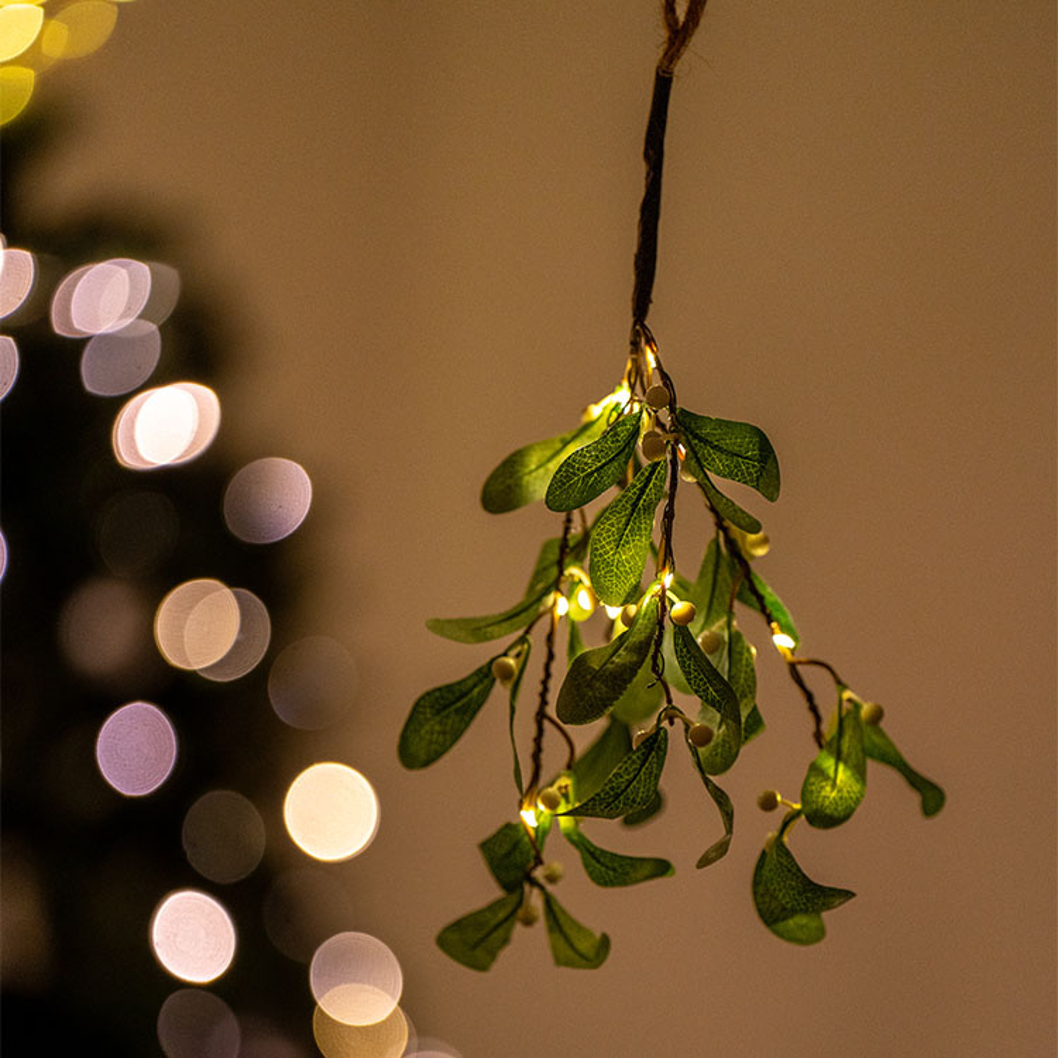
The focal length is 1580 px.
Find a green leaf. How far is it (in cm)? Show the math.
Pixel: (512, 704)
Edges: (518, 792), (522, 636)
Span in the image = √((522 - 518)² + (792 - 636)²) = 156 px
True span ≈ 5.6 cm
Distance = focal length × true span / span in the image = 1580 × 5.6 / 156 = 56.7 cm
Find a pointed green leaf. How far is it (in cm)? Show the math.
Pixel: (711, 701)
Edges: (680, 625), (731, 765)
Span in the image = √((731 - 680)² + (765 - 625)²) = 149 px
True span ≈ 4.7 cm
Distance = focal length × true span / span in the image = 1580 × 4.7 / 149 = 49.8 cm
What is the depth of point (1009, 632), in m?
0.808
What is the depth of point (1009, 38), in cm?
82.5
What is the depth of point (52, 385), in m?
0.745
